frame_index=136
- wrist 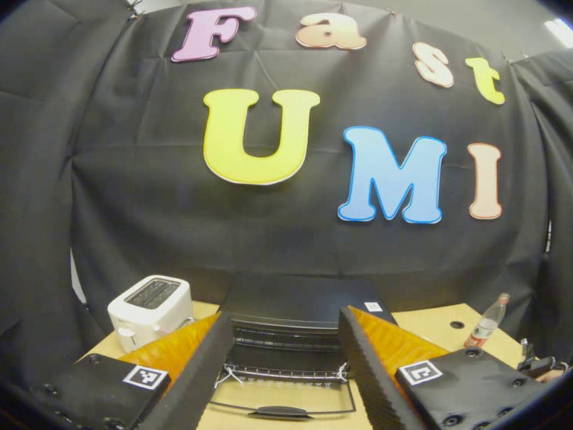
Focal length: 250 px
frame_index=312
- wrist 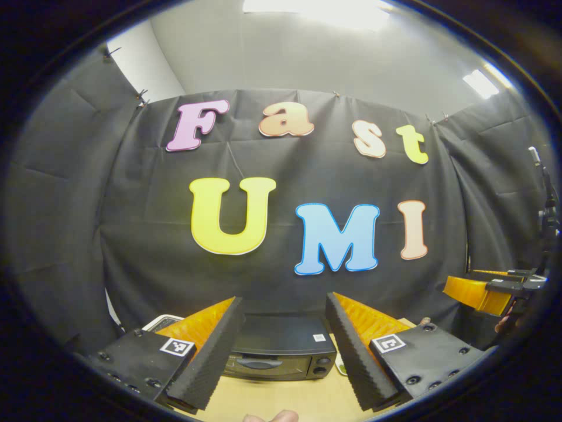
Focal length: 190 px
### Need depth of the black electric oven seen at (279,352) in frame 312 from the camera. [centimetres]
33.9 cm

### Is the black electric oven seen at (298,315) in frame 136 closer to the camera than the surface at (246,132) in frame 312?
yes

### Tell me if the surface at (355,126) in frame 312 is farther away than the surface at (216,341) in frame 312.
yes

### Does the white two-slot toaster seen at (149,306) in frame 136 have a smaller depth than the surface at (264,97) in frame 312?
yes

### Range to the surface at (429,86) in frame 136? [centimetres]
61.4 cm

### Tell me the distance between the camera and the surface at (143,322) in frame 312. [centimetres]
60.0 cm

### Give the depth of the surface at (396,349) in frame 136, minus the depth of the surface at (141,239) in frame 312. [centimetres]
-55.8 cm

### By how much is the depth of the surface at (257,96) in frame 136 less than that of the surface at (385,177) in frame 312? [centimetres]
12.0 cm

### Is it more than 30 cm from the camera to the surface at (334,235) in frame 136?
yes

